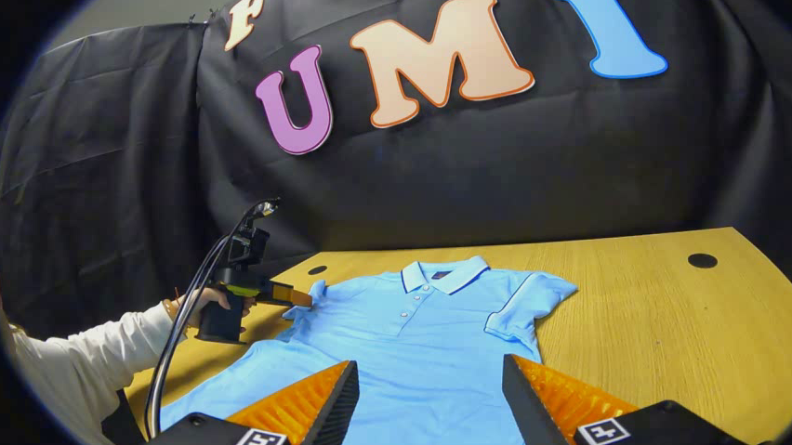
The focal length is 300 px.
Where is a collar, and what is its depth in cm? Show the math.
Position in the image: (466, 270)
Edge pixels: (401, 280), (479, 274)
Apparent size = sqrt((479 - 401)^2 + (280 - 274)^2) = 78 px
True size ≈ 14.8 cm
Depth = focal length * true size / apparent size = 300 * 14.8 / 78 = 56.9 cm
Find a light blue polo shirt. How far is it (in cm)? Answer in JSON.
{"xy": [429, 331], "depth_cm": 38.7}
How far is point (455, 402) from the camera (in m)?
0.248
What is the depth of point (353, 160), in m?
0.683
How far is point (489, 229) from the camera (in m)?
0.656
